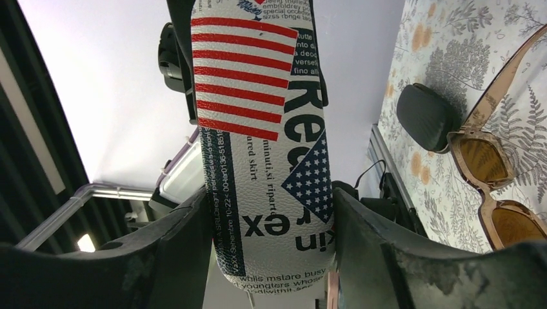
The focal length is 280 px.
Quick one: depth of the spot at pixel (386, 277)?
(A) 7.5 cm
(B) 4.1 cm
A
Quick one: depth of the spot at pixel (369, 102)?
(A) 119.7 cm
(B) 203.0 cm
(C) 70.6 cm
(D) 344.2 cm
C
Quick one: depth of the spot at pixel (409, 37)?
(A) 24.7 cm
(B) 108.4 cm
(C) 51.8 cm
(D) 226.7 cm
C
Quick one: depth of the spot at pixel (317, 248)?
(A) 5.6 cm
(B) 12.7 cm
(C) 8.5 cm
B
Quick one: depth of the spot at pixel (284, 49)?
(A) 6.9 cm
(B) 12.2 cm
B
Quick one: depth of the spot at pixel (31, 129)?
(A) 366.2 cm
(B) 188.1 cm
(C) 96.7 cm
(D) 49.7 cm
B
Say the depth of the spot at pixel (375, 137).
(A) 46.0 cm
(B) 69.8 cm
B
